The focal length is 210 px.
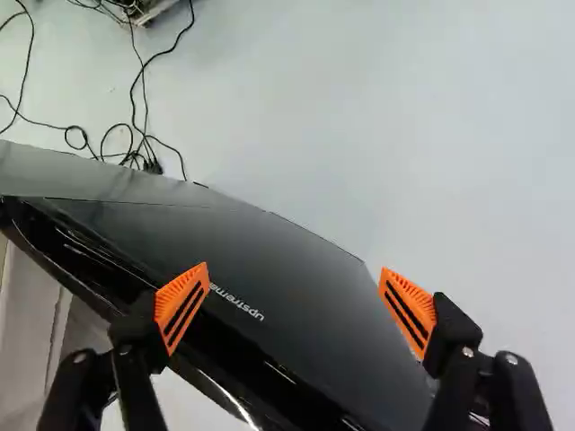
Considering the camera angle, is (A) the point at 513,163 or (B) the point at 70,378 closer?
(B) the point at 70,378

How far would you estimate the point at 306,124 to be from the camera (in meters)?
0.942

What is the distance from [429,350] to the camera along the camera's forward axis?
0.114m

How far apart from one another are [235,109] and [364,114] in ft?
1.914

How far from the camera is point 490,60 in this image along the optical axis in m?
0.786

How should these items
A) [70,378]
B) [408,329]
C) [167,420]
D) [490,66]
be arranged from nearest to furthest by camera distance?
[70,378]
[408,329]
[490,66]
[167,420]

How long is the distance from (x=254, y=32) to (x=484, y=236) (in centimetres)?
130.7

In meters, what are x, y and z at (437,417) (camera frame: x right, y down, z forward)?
(0.053, 0.072, 0.078)

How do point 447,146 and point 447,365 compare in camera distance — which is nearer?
point 447,365

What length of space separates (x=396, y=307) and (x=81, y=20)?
2095 millimetres

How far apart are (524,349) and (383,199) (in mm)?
779

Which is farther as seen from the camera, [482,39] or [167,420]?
[167,420]

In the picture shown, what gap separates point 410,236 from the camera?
87.2cm

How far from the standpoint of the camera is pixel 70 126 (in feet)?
3.999

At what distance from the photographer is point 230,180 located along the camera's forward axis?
1.027m

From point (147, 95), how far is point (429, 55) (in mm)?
1321

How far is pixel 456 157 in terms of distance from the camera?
829 millimetres

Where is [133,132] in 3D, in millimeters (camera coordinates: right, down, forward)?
(-860, -489, 1126)

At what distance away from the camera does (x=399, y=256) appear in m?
0.881

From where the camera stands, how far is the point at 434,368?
0.111m

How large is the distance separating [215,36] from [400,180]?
1.089 m

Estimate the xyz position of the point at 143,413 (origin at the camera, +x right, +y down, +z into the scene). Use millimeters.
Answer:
(-57, 71, 78)

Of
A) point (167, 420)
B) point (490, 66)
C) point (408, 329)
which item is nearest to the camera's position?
point (408, 329)
